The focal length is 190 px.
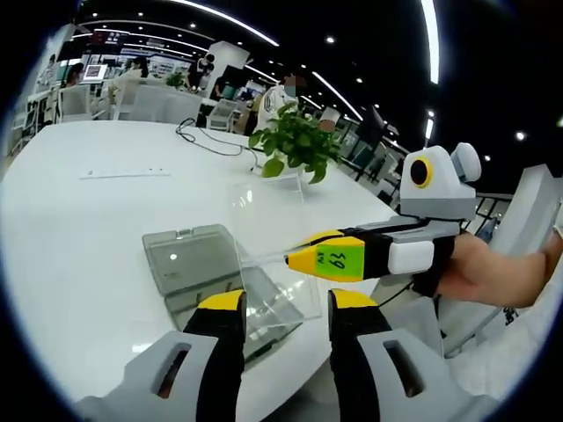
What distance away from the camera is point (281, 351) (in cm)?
21.4

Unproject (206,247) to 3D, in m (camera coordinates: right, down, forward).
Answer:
(-0.136, 0.064, 0.292)

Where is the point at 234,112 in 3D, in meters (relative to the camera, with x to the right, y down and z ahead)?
(-0.848, -1.622, 2.683)

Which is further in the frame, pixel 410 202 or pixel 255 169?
pixel 255 169

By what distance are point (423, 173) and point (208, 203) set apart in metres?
0.435

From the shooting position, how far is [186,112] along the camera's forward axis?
2.975 ft

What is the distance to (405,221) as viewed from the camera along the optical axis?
5.54 inches

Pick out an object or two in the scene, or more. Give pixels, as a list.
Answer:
- clear plastic divider sheet (268, 212)

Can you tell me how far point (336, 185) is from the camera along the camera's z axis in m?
1.176

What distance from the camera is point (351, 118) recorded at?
192.33 inches

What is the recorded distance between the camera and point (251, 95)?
14.099 ft

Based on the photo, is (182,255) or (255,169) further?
(255,169)

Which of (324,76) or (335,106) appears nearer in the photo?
(324,76)

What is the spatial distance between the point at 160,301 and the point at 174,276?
0.046 meters

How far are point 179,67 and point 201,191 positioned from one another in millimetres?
4637

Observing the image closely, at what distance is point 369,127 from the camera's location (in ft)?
5.839

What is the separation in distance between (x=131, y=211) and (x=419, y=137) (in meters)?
5.813

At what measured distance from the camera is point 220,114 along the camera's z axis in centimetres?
244.5
